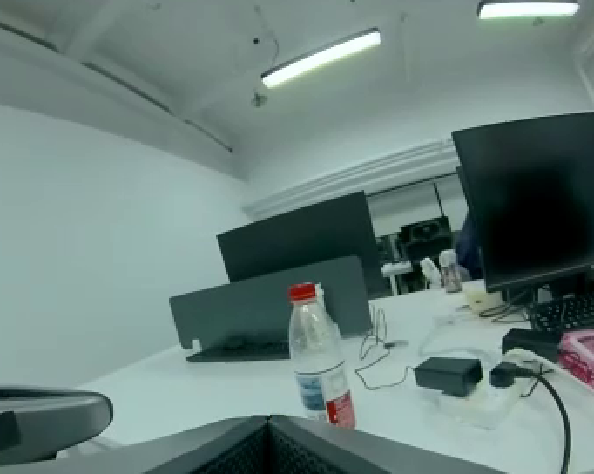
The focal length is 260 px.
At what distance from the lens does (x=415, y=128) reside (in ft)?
11.081

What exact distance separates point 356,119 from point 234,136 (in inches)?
74.08

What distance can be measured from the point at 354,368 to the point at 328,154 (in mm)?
3529

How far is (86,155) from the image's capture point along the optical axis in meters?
1.705

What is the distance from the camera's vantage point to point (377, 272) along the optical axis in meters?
0.902

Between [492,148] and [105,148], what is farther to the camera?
[105,148]

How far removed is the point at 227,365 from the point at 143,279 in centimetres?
149.5

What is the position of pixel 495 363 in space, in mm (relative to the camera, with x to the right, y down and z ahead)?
(301, 173, 315)

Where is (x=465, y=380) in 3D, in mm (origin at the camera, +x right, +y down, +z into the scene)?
(229, 179, 286)

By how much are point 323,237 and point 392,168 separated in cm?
291.1

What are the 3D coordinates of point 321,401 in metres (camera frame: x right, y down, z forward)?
(0.031, 0.186, 0.262)

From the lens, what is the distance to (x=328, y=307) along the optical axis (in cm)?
80.2

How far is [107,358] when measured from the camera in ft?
4.432

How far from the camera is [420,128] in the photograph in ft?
11.016

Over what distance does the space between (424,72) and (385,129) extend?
101.7 cm

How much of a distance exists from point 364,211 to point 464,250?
29.88 inches

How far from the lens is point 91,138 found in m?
1.793

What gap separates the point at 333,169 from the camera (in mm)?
3574

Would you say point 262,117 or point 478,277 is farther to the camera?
point 262,117

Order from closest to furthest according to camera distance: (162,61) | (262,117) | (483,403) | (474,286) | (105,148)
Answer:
(483,403), (474,286), (105,148), (162,61), (262,117)

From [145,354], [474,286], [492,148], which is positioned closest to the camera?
[492,148]

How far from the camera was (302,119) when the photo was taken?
3.853 metres

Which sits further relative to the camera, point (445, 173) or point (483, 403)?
point (445, 173)
